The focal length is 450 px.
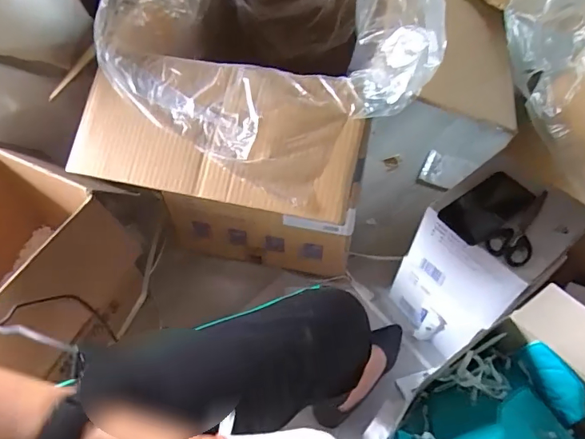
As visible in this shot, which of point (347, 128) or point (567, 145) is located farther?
point (567, 145)

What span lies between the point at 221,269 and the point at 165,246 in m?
0.14

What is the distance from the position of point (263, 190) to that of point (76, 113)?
498 mm

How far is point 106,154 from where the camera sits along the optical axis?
630mm

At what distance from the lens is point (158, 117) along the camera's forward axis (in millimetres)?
614

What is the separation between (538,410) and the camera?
2.075 ft

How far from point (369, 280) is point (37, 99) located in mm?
820

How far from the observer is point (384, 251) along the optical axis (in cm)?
109.3

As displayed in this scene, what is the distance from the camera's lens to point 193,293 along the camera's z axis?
1055 millimetres

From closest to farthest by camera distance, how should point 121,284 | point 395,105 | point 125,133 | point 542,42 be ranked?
point 395,105, point 125,133, point 542,42, point 121,284

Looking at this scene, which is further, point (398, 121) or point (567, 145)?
point (398, 121)

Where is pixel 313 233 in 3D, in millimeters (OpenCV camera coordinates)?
(43, 30, 934)

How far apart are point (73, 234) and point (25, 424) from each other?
52.3cm

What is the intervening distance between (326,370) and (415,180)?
85.0 cm

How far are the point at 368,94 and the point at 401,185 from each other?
0.70 m

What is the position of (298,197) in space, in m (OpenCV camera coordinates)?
(0.007, -0.027, 0.575)

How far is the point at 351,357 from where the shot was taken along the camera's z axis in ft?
1.65

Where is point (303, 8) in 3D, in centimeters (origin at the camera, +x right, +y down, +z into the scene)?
(2.4, -46.9, 100.6)

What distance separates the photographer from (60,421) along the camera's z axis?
284 millimetres

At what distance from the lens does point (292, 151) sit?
58.8cm

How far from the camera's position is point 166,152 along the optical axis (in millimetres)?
607

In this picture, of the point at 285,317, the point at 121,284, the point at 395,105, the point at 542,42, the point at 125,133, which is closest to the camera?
the point at 285,317

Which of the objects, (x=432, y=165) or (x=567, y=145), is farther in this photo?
(x=432, y=165)
